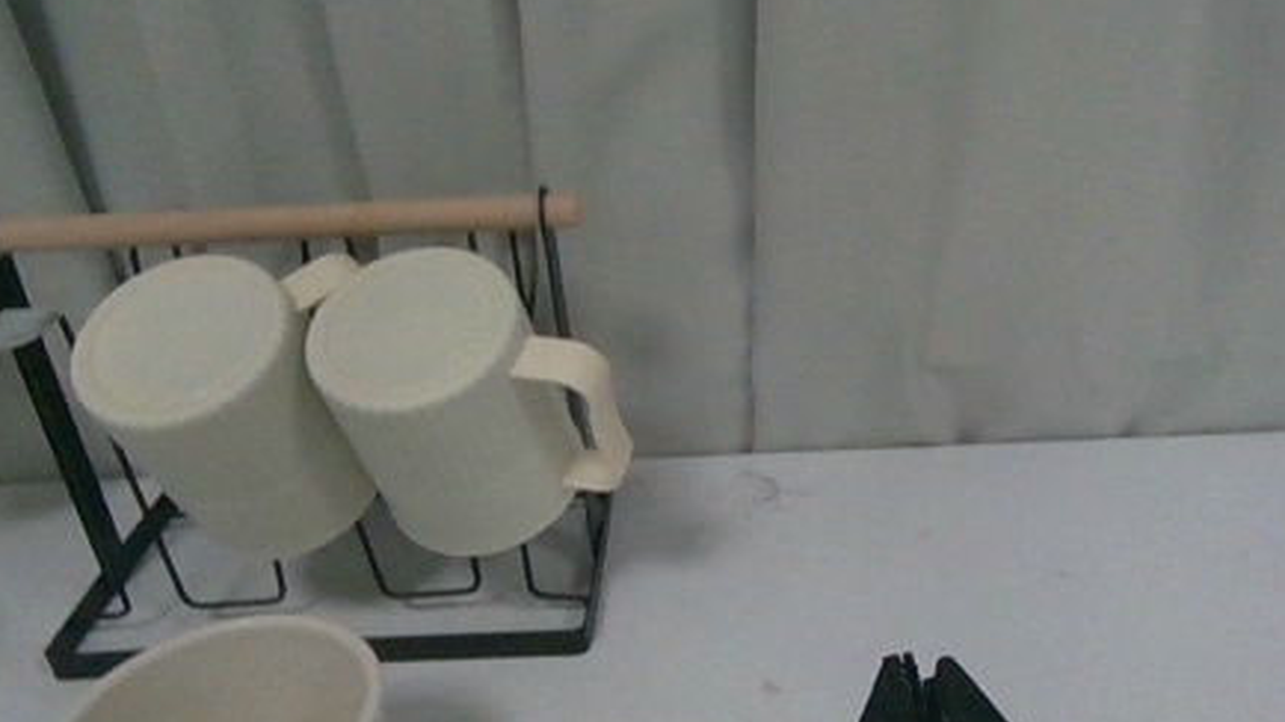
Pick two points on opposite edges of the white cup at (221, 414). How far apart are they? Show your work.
Actual size ~ 11.1 cm
Edges: (209, 255), (232, 544)
Apparent size = sqrt((232 - 209)**2 + (544 - 255)**2) = 290 px
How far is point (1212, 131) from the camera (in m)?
0.508
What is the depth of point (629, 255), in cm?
53.7
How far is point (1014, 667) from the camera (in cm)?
48.0
